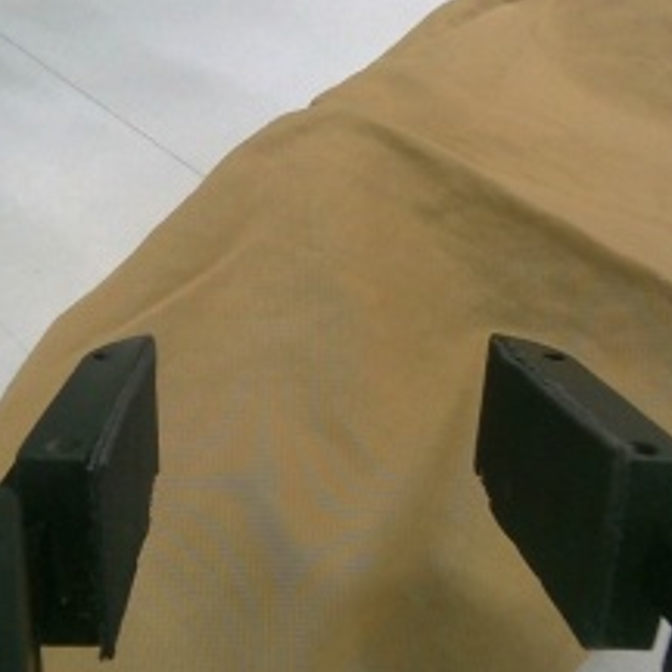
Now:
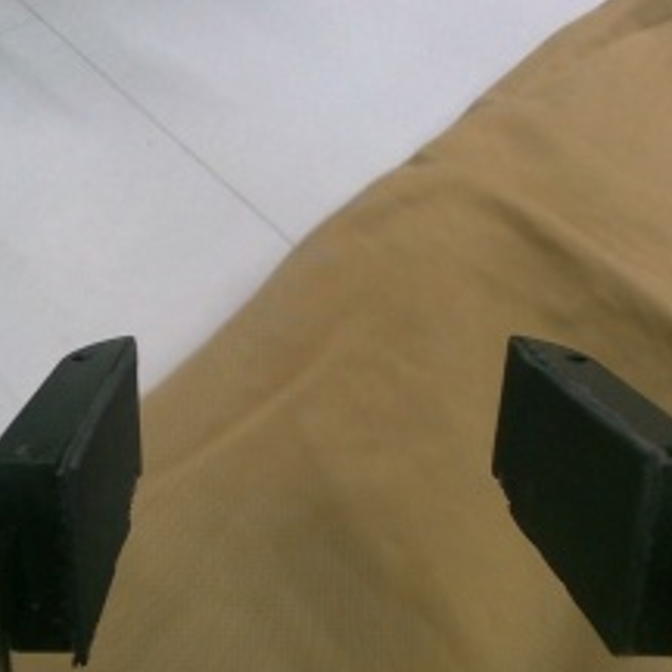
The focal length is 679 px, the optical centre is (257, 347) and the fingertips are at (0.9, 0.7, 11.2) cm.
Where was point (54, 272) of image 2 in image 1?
[30, 227]
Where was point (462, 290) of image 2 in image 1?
[348, 194]
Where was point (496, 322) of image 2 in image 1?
[380, 220]
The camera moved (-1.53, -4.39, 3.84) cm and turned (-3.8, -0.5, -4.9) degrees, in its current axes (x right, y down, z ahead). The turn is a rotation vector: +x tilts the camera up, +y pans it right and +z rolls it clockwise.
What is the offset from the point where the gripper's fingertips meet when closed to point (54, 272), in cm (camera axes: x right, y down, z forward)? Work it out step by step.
Same point in image 1: (30, 227)
Lens distortion: small
Without the rotation = (30, 227) rotated by (3.8, 0.5, 4.9) degrees = (46, 161)
Shift in y = 161 - 272 = -111 px
Pixels from centre = 161 - 347 = -186 px
Depth = (focal length · move down - pixels from centre · move ahead) / shift = (679 · (-4.39) - (-186) · 3.84) / (-111) = (-2980.81 - (-714.24)) / (-111) = -2266.57 / (-111) = 20.4 cm
Right of the camera = (x - centre x) · depth / focal length = (54 - 257) · 20.4 / 679 = -6.1 cm
Down from the camera = (y - centre y) · depth / focal length = (272 - 347) · 20.4 / 679 = -2.3 cm
Offset = (right, down, depth) - fingertips = (-6.1, -2.3, 20.4) - (0.9, 0.7, 11.2) = (-7.0, -3.0, 9.2) cm
Between the fingers? no
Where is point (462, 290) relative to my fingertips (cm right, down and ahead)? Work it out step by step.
Same point in image 1: (348, 194)
Lens distortion: small
Without the rotation = (348, 194) rotated by (3.8, 0.5, 4.9) degrees = (371, 155)
Shift in y = 155 - 290 = -135 px
Pixels from centre = 155 - 347 = -192 px
Depth = (focal length · move down - pixels from centre · move ahead) / shift = (679 · (-4.39) - (-192) · 3.84) / (-135) = (-2980.81 - (-737.28)) / (-135) = -2243.53 / (-135) = 16.6 cm
Right of the camera = (x - centre x) · depth / focal length = (462 - 257) · 16.6 / 679 = 5.0 cm
Down from the camera = (y - centre y) · depth / focal length = (290 - 347) · 16.6 / 679 = -1.4 cm
Offset = (right, down, depth) - fingertips = (5.0, -1.4, 16.6) - (0.9, 0.7, 11.2) = (4.1, -2.1, 5.4) cm
Between the fingers? no
